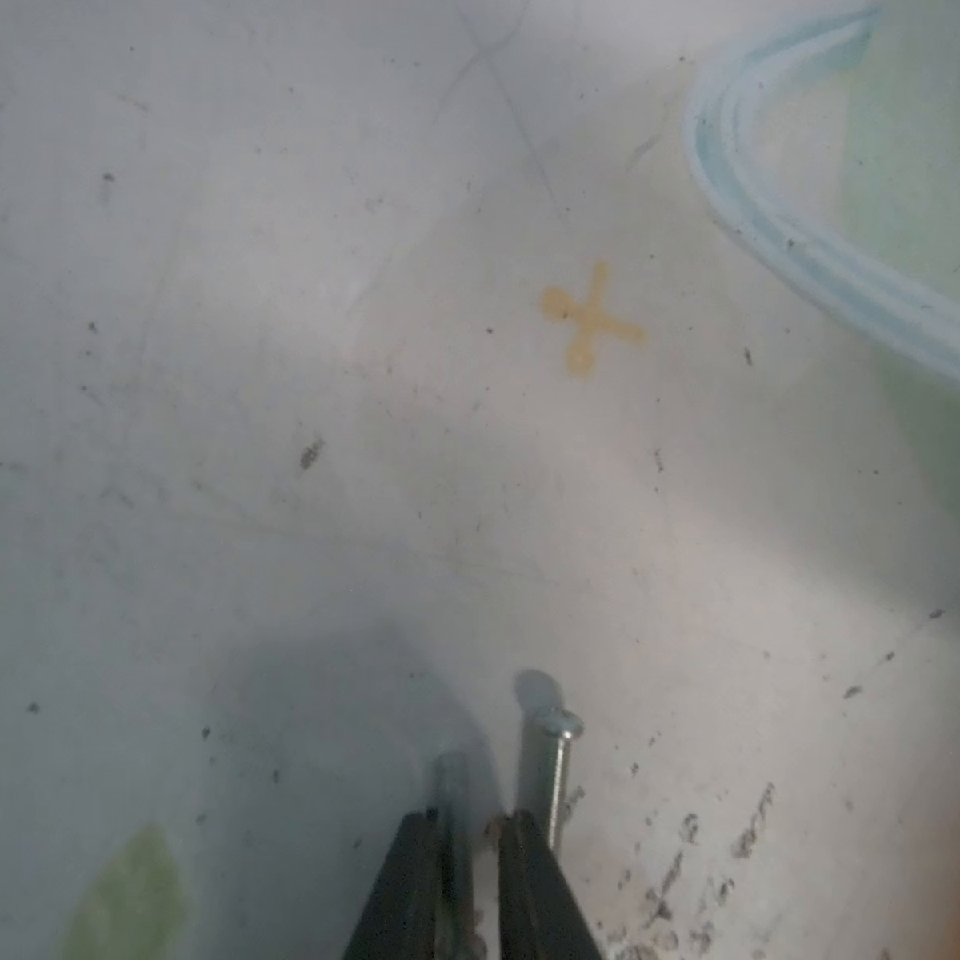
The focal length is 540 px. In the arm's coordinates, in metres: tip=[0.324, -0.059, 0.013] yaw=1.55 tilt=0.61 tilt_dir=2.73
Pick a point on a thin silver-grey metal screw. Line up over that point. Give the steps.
Thin silver-grey metal screw: at (556, 725)
Where the gripper would land: (462, 809)
Gap right in the image ≈ 0.018 m
Gap up in the image ≈ 0.013 m
Image right, in the arm's axes = (cos(yaw), sin(yaw)) = (cos(1.55), sin(1.55)) = (0.021, 1.000)
Image up, in the arm's axes = (-sin(yaw), cos(yaw)) = (-1.000, 0.021)
Move = gap right × image right + gap up × image up = 0.018 × (0.021, 1.000) + 0.013 × (-1.000, 0.021) = (-0.013, 0.018) m
New position = tip + move = (0.324, -0.059) + (-0.013, 0.018) = (0.311, -0.041) m
Length of the move = √((-0.013)² + 0.018²) = 0.022 m
Lined up before moving (within 0.02 m)? 0.022 ≥ 0.02, so no
